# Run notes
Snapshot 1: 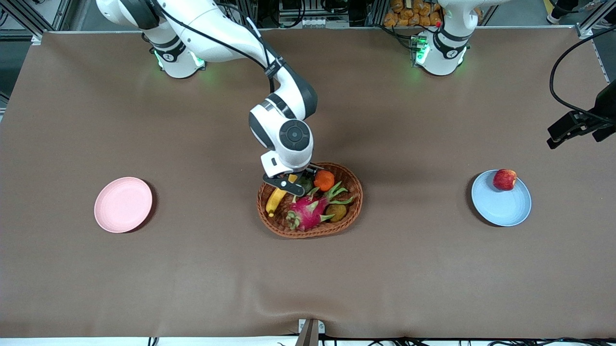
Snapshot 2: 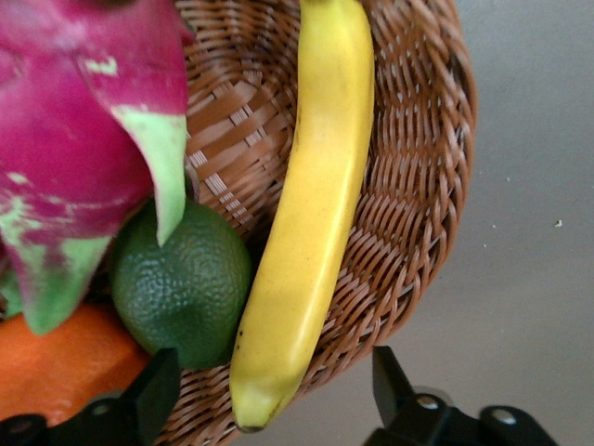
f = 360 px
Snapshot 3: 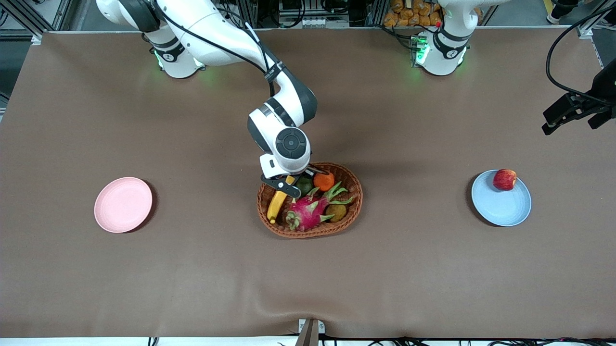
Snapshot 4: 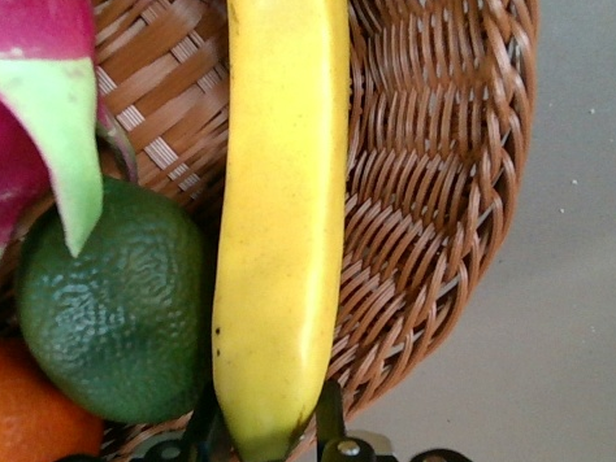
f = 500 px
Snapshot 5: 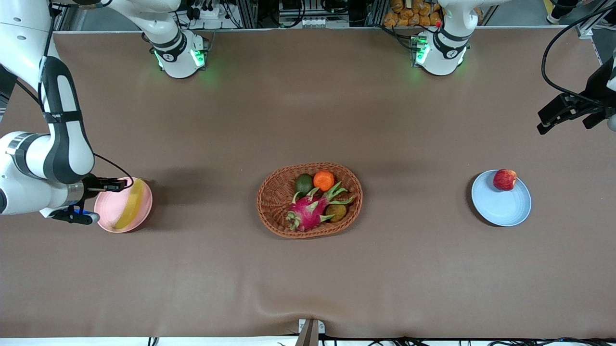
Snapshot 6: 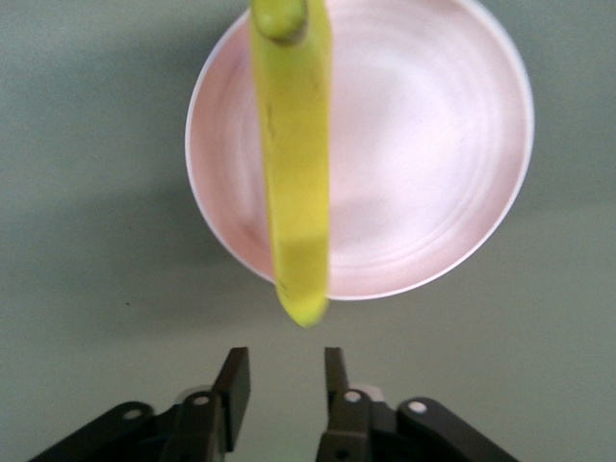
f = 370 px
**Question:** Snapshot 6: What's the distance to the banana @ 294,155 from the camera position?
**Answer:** About 0.158 m

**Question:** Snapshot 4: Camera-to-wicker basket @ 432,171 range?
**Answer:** About 0.165 m

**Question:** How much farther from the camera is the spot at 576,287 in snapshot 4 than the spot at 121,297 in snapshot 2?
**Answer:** 0.097 m

